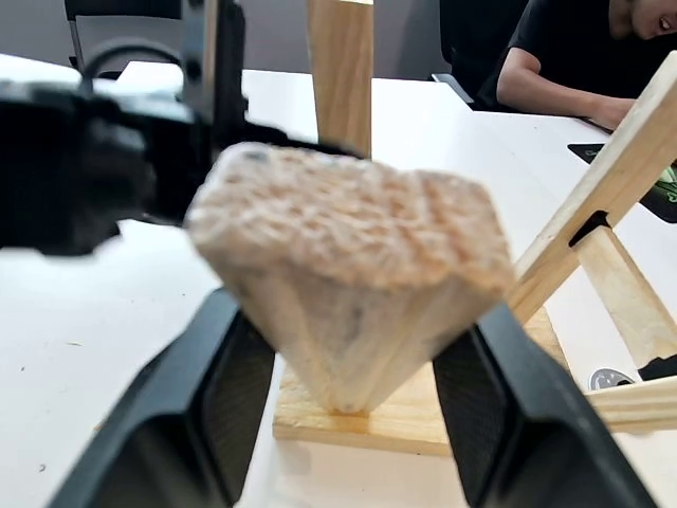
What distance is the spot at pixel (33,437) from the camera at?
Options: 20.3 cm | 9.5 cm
20.3 cm
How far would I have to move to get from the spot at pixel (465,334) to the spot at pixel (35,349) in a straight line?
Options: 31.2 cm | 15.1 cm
31.2 cm
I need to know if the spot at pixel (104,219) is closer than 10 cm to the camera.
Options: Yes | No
No
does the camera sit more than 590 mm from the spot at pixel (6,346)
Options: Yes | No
No
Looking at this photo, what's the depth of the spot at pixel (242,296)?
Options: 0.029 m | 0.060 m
0.060 m
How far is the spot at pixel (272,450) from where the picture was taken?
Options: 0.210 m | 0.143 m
0.210 m
